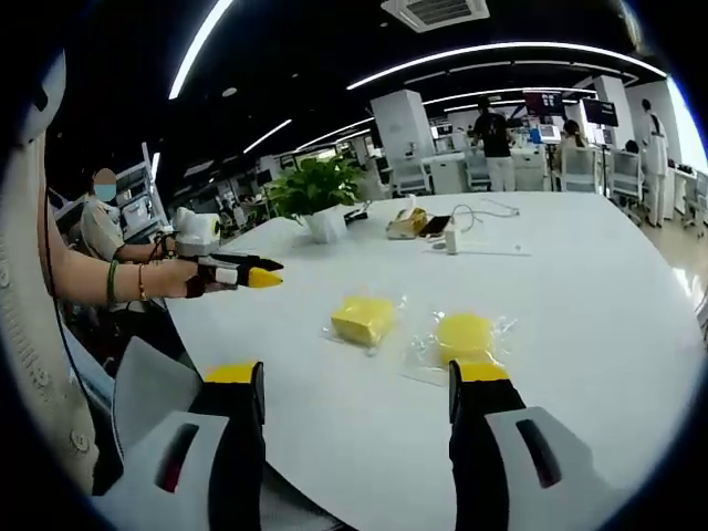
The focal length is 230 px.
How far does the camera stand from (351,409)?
0.854 feet

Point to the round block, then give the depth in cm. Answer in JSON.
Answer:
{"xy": [464, 336], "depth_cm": 26.8}

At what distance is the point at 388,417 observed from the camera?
23.6 cm

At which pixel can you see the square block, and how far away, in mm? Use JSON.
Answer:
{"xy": [362, 321], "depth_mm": 358}

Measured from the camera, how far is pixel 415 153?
4922 millimetres

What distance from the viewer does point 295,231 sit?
125.4 centimetres

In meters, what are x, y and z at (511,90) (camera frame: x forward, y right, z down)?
(3.538, 3.812, -4.212)

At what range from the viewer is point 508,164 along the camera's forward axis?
6.946 feet

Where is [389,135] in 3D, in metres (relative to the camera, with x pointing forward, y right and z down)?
(5.044, 0.831, -3.084)

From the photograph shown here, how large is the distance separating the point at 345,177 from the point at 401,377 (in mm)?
716

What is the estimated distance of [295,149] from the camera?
5198mm

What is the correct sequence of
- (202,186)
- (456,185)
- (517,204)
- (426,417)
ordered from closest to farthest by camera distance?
(426,417) < (517,204) < (456,185) < (202,186)

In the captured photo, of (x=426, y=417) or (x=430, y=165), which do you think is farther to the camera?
(x=430, y=165)

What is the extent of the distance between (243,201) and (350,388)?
236.11 inches

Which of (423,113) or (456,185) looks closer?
(456,185)

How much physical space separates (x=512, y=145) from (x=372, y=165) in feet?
11.447

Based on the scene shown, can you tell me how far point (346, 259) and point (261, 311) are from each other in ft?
0.960

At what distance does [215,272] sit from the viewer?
0.302m

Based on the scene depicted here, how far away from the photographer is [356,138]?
17.468ft
